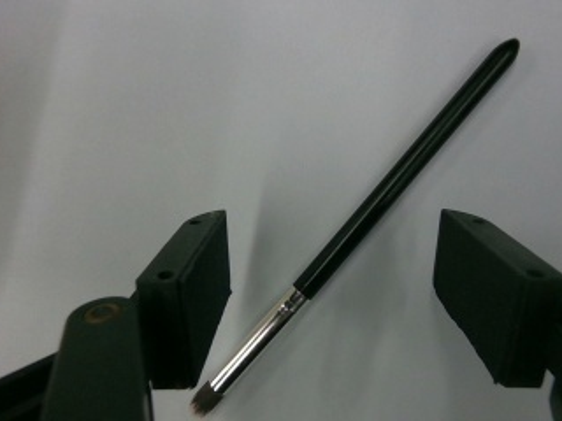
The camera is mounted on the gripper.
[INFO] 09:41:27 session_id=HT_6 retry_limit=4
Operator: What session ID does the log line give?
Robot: The session ID in the log line is HT_6.
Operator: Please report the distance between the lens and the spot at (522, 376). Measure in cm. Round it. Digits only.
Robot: 7
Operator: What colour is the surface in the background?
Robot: Light grey
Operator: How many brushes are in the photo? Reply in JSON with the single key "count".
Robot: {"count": 1}
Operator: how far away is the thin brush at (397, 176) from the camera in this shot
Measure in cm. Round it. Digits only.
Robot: 12
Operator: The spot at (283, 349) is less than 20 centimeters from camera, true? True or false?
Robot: true
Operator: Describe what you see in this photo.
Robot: A slim brush with a long dark handle, a shiny metal collar and a short bristled tip lies diagonally on a plain pale surface. The dark jaws of a gripper reach in from the left and right edges, with the brush lying between them.
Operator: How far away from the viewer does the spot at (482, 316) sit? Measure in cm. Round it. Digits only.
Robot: 8
